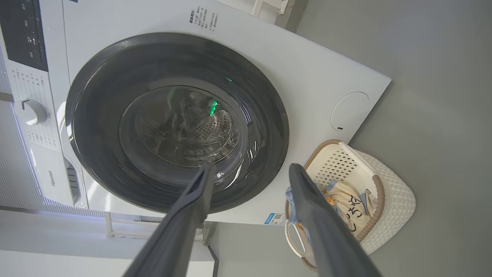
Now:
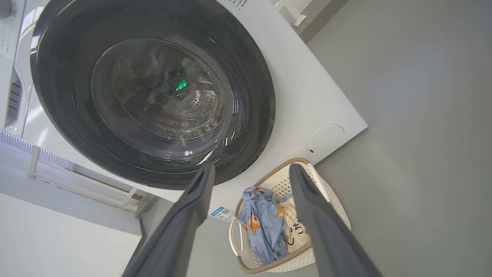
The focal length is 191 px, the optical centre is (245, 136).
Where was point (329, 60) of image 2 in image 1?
[327, 32]
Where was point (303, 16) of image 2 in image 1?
[285, 1]
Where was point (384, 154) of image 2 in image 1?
[419, 103]
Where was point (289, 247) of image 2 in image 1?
[353, 233]
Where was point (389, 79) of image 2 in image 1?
[395, 23]
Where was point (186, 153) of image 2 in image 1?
[218, 175]
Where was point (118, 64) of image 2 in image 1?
[137, 120]
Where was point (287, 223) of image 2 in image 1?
[341, 210]
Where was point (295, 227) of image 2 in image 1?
[352, 212]
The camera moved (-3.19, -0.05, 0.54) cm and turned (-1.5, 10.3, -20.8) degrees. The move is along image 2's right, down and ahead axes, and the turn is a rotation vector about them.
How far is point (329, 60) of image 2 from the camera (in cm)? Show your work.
In image 1: (327, 32)
Lens distortion: small
With the camera's turn undone = (327, 32) rotated by (1.5, -10.3, 20.8) degrees = (320, 61)
Shift in x = 320 − 329 = -9 px, too small to triangulate
Depth ≈ 81.1 cm
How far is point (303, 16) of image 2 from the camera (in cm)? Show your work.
In image 1: (285, 1)
Lens distortion: small
With the camera's turn undone = (285, 1) rotated by (1.5, -10.3, 20.8) degrees = (296, 16)
Shift in x = 296 − 303 = -7 px, too small to triangulate
Depth ≈ 104.6 cm
